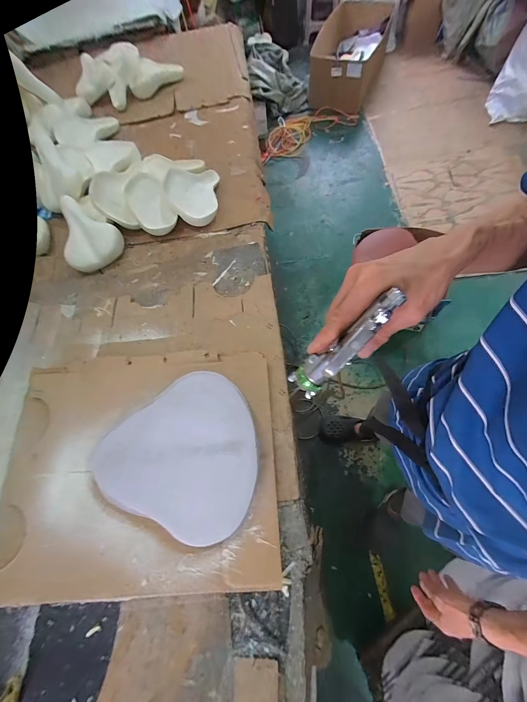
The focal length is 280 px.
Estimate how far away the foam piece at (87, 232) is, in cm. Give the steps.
Opposite edges: (73, 198), (74, 269)
Real size: about 24.1 cm
Apparent size = sqrt((74 - 73)^2 + (269 - 198)^2) = 71 px
Distance from the camera = focal length * real size / apparent size = 280 * 24.1 / 71 = 95.0 cm
